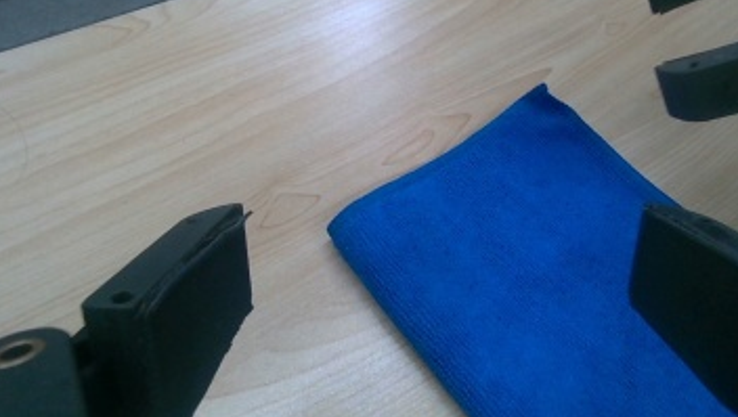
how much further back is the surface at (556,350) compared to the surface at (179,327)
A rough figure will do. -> 11 cm
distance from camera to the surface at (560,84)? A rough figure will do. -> 27 cm
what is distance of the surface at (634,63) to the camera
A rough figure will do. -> 29 cm
